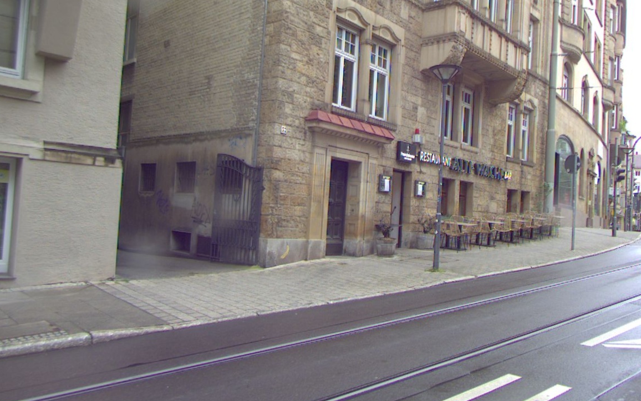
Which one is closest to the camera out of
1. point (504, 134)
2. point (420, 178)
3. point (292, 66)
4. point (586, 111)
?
point (292, 66)

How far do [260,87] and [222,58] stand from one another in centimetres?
173

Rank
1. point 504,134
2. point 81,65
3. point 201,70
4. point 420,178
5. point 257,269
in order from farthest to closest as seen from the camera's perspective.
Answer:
point 504,134, point 420,178, point 201,70, point 257,269, point 81,65

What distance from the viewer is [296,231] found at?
12028 mm

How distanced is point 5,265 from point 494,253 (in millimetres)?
11304

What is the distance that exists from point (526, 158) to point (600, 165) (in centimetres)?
1986

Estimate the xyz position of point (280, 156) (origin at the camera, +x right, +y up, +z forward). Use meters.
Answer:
(-0.86, 0.90, 11.51)

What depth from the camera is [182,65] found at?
45.9ft

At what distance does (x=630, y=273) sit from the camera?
11185 millimetres

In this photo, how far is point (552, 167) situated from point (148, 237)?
19171mm

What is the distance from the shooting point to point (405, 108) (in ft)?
49.9

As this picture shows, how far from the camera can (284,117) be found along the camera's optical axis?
1149 cm

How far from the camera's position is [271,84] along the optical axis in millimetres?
11341

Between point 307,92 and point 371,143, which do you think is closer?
point 307,92

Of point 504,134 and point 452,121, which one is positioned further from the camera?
point 504,134

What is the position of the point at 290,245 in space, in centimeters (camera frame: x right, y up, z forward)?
(-66, -93, 1186)

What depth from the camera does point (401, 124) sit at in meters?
15.1

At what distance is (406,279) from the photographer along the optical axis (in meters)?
10.2

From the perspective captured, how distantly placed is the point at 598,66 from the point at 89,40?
34.7 meters

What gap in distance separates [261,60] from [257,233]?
3.56 metres

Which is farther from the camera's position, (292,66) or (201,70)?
(201,70)

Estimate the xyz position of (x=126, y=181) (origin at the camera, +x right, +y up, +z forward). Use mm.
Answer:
(-5623, 543, 15650)

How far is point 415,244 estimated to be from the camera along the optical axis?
15257 millimetres
